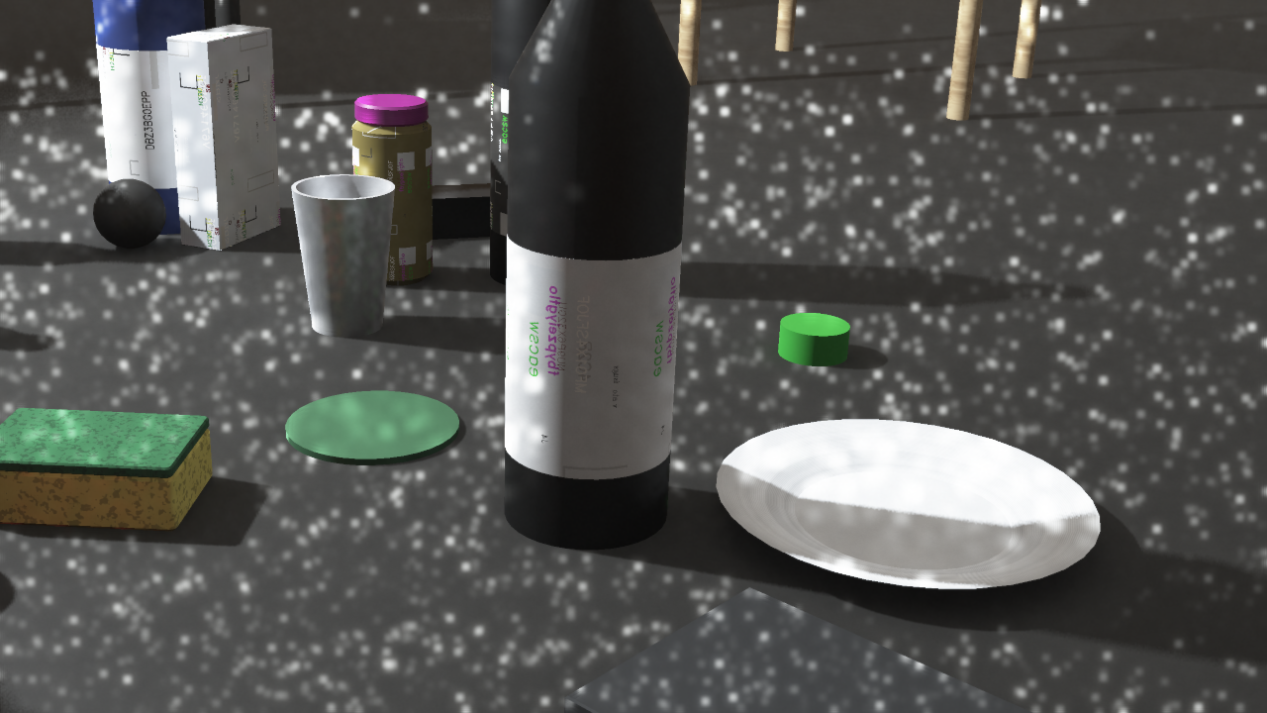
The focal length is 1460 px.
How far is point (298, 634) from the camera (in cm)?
66.3
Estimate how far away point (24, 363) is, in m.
0.956
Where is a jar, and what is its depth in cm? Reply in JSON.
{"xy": [406, 163], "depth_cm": 110.1}
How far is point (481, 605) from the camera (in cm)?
69.3
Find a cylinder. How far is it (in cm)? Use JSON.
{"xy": [814, 339], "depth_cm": 100.3}
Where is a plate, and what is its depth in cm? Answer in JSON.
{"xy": [908, 503], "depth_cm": 80.5}
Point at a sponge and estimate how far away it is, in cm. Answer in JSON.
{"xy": [102, 468], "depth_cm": 73.6}
